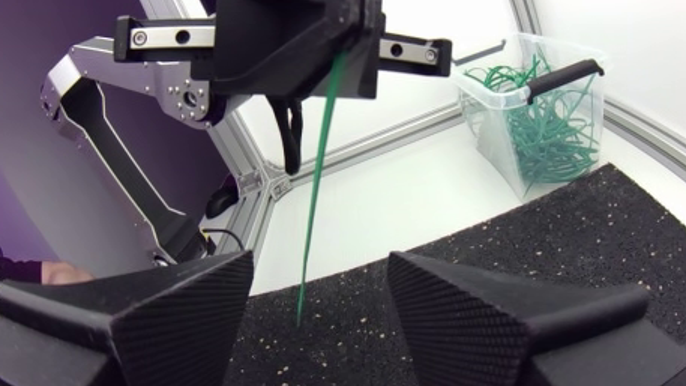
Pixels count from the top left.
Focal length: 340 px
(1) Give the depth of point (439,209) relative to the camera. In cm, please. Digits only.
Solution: 50.9
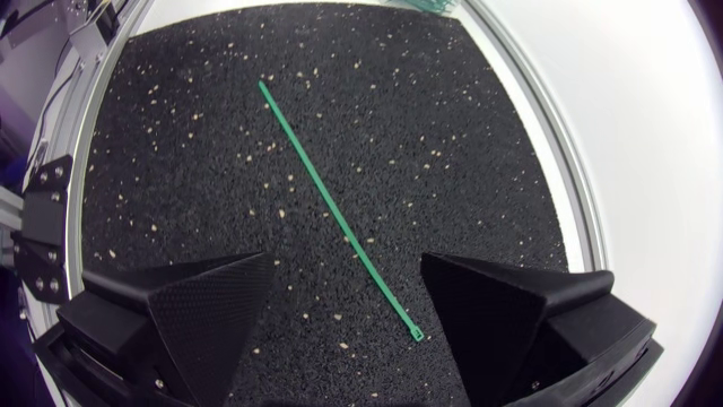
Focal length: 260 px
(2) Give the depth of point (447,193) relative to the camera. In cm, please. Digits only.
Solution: 24.9
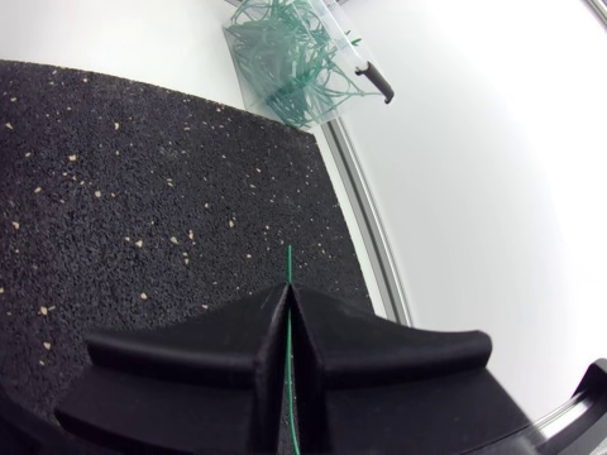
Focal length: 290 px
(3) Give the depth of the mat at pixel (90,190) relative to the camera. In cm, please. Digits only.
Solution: 16.6
